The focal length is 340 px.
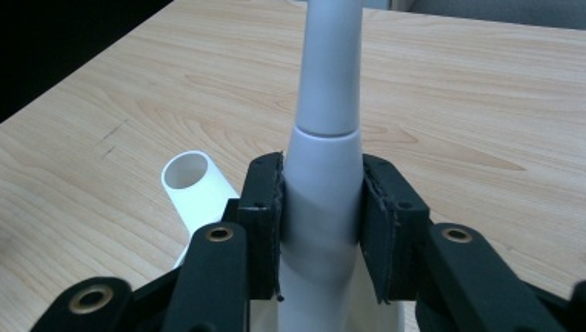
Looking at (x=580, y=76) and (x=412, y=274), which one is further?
(x=580, y=76)

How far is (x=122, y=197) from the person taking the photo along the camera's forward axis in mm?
266

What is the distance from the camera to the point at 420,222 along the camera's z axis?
73mm

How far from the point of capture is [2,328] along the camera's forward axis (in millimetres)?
213

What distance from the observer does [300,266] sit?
0.303 feet

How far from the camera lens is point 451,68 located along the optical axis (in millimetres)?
303

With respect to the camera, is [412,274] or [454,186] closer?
[412,274]

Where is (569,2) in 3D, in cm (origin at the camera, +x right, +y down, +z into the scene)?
(108.1, -64.0, 129.4)

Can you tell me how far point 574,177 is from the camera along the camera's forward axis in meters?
0.217

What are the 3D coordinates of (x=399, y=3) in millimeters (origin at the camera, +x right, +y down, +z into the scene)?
(418, -639, 1300)

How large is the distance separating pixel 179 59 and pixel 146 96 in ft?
0.216

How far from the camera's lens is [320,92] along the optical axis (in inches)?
3.05

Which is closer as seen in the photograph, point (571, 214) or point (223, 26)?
point (571, 214)

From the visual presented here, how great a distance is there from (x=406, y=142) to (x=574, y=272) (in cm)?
12.5

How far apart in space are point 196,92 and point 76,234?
0.167 metres

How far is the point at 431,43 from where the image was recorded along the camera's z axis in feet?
1.083

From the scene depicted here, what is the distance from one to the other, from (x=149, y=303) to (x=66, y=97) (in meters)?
0.401

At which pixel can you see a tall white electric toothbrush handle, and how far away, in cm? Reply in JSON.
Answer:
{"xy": [323, 129], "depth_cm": 8.0}
